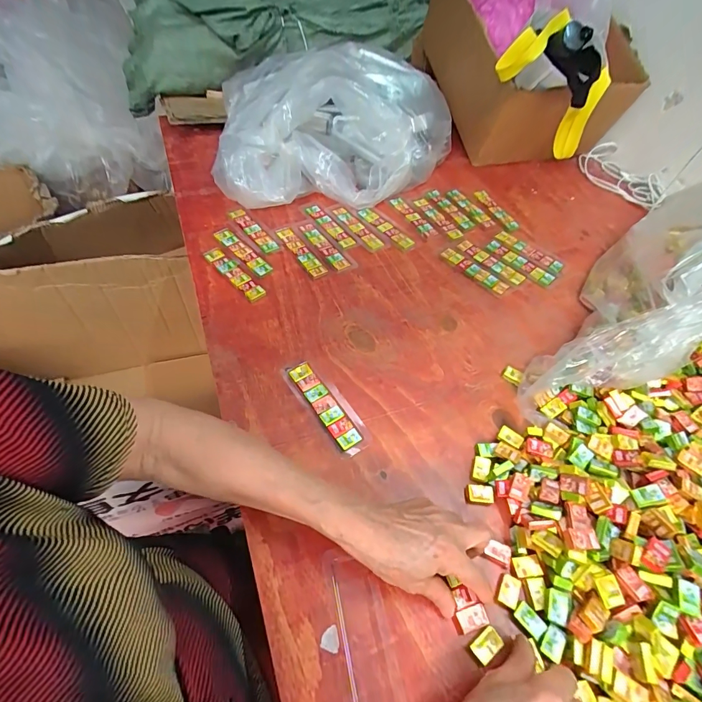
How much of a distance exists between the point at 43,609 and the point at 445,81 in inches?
42.26

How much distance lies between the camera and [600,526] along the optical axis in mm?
359

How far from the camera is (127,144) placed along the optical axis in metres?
1.293

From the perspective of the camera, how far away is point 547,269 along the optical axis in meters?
0.626

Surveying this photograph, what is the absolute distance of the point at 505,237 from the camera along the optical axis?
2.181 feet

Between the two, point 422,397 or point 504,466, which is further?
point 422,397

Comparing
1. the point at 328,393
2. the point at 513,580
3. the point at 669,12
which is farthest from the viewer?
the point at 669,12

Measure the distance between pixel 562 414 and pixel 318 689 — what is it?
37.4 centimetres

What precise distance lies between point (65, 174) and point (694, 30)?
1.659 m

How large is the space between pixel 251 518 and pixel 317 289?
32.1 cm

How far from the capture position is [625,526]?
35.8 centimetres

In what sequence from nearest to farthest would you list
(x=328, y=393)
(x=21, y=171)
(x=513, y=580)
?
(x=513, y=580) → (x=328, y=393) → (x=21, y=171)

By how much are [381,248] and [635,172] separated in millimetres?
627

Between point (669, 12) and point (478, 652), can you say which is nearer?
point (478, 652)

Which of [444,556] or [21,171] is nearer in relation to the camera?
[444,556]

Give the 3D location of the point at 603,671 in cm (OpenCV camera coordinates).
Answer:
(20.3, 25.6, 30.8)

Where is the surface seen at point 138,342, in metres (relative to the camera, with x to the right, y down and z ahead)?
(-0.473, -0.019, 0.856)

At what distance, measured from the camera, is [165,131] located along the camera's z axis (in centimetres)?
81.7

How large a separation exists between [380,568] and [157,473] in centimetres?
19.9

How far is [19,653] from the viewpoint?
189mm

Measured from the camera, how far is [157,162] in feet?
4.429

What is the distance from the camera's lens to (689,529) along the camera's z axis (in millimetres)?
377

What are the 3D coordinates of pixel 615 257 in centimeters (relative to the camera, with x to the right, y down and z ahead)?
(41.6, -14.7, 60.5)
